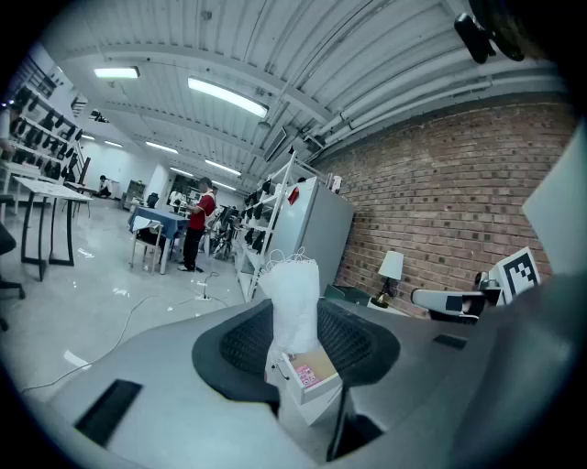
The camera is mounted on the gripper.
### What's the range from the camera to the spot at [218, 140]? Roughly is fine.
About 281 centimeters from the camera.

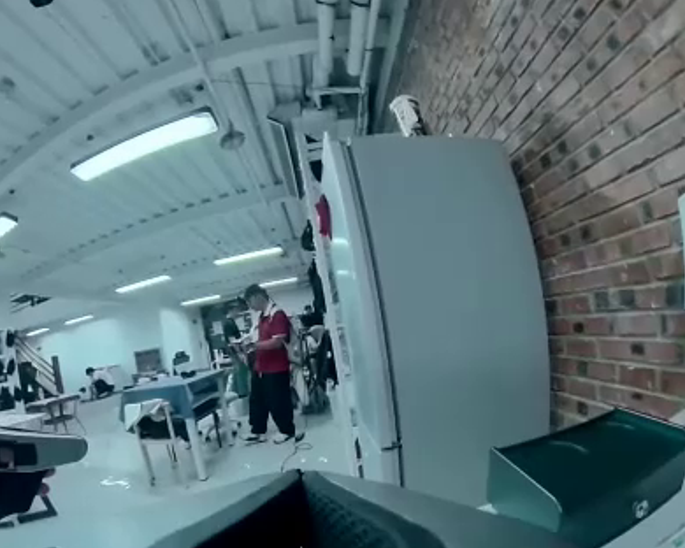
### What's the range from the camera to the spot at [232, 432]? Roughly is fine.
About 238 centimeters from the camera.

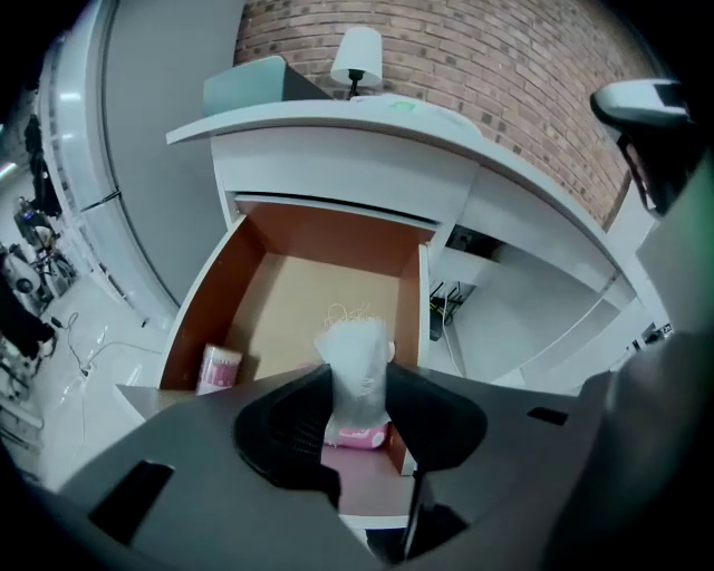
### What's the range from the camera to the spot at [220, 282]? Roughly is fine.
About 19 centimeters from the camera.

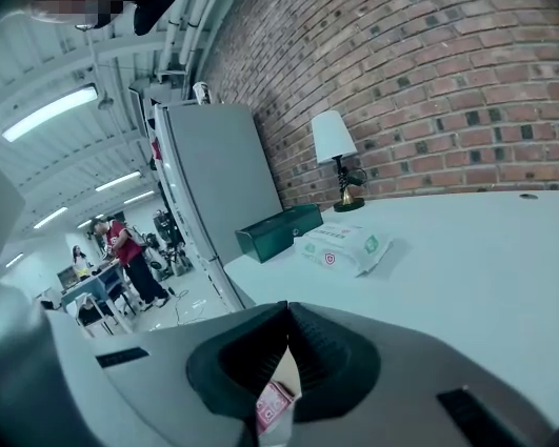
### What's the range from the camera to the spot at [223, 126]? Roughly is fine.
About 81 centimeters from the camera.

